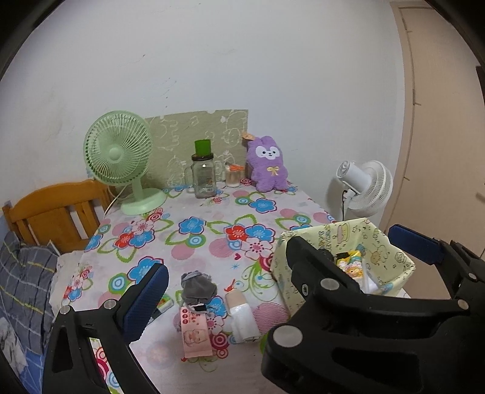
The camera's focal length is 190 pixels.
Does the purple plush bunny at (266, 167) or the green desk fan at (118, 158) sit farther from the camera?
(A) the green desk fan
(B) the purple plush bunny
B
Tell me how far it is between the grey sock at (197, 287) and the pink tissue pack at (195, 336).
(A) 3.1 in
(B) 5.0 in
A
The purple plush bunny at (266, 167) width?
(A) 0.5 in
(B) 4.8 in
(C) 1.0 in
(D) 2.2 in
B
Of the green lid at (202, 147) and the small jar at (234, 177), which lies nearer to the camera?
(A) the green lid
(B) the small jar
A
